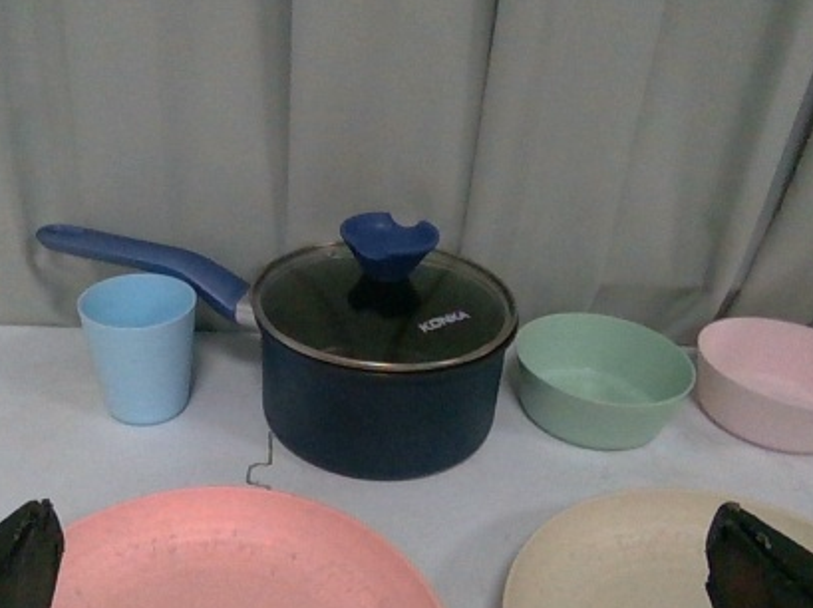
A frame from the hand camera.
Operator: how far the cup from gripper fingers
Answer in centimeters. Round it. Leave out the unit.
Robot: 41
